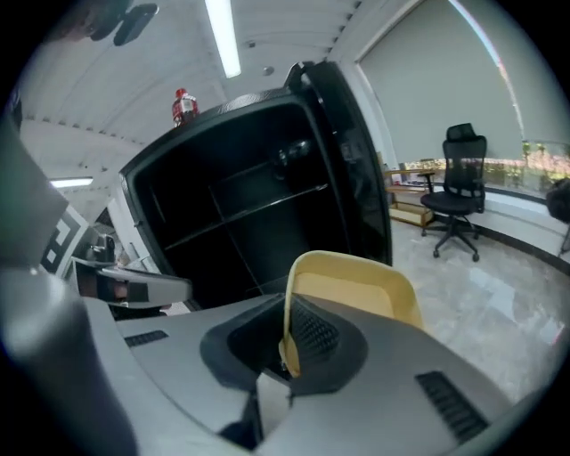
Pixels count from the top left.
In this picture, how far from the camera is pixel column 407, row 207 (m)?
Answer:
around 1.48 metres
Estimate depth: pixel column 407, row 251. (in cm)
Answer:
around 105 centimetres
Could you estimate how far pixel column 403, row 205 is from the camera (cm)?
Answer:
around 154 centimetres
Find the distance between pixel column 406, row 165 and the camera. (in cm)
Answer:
around 147 centimetres
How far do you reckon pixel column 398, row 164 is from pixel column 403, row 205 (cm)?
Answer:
around 66 centimetres
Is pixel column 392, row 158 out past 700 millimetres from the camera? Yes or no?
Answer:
yes
